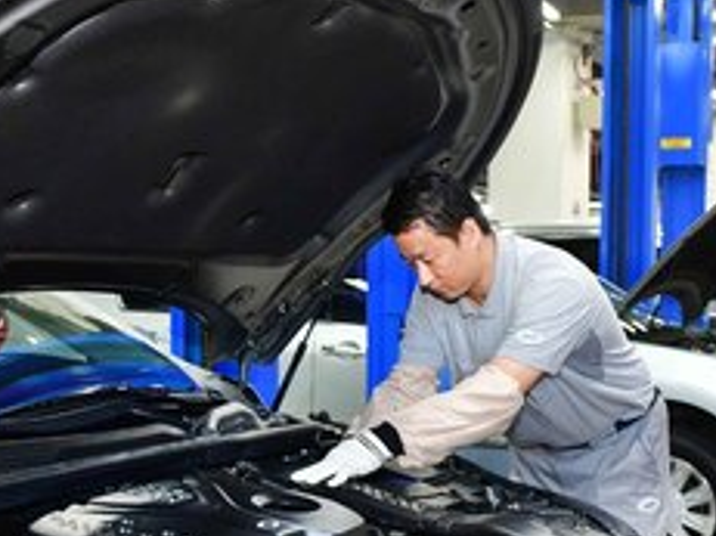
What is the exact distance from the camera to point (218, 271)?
2876 mm

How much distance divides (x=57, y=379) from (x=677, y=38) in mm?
5445

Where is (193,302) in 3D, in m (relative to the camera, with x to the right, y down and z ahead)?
(-0.36, 0.08, 2.95)

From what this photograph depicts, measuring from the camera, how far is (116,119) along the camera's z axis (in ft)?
7.11

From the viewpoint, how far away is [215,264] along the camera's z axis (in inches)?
112

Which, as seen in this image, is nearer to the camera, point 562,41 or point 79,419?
point 79,419

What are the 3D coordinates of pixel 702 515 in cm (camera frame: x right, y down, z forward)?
(139, 100, 512)

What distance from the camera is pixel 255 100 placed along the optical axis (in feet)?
7.75

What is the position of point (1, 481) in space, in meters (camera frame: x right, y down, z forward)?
(-0.54, 0.33, 2.05)

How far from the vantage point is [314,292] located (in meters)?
3.06

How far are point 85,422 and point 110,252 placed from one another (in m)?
0.33

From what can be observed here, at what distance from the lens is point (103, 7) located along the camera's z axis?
6.15ft

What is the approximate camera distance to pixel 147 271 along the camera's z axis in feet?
8.95

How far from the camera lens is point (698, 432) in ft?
16.8

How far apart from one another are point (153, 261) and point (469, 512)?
32.1 inches

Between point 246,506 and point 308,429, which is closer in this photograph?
point 246,506

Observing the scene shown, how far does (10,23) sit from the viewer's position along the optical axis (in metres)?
1.79

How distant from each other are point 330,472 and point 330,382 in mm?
3094

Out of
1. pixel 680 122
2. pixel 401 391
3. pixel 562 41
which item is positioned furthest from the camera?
pixel 562 41

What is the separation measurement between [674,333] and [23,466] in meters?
3.85

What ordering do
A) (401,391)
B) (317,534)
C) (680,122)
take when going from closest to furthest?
(317,534) → (401,391) → (680,122)

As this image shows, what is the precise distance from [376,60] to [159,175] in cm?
45
